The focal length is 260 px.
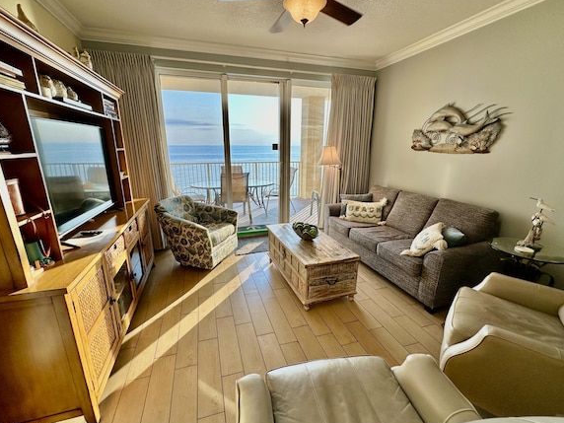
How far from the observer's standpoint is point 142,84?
3.10 m

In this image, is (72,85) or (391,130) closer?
(72,85)

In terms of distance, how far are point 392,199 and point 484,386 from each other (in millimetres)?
2542

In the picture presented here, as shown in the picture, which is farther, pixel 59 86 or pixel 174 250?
pixel 174 250

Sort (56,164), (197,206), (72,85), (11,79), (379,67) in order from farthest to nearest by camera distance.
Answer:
(379,67), (197,206), (72,85), (56,164), (11,79)

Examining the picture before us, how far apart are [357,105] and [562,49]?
2237 millimetres

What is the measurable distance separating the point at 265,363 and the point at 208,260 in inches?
55.3

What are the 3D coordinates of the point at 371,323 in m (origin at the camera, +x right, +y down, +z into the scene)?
(0.74, 0.94, 2.12)

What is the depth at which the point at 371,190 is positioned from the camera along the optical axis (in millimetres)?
3928

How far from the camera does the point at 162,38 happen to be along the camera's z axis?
310 centimetres

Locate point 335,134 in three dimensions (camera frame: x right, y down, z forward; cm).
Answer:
(84, -120, 403)

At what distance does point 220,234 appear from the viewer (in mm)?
2954

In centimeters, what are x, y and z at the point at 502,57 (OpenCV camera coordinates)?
(207, -145, 245)

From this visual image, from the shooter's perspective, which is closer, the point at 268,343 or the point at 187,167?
the point at 268,343

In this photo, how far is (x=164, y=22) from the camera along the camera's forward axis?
8.84ft

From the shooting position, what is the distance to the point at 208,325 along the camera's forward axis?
2065mm

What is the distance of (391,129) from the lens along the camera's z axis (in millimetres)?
3823

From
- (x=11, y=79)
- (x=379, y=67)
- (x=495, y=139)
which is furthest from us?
(x=379, y=67)

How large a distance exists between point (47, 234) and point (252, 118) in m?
3.00

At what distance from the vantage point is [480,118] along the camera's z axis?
266 cm

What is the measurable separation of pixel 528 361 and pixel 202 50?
4047 mm

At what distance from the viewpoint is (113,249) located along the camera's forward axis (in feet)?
5.78

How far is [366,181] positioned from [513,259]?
246cm
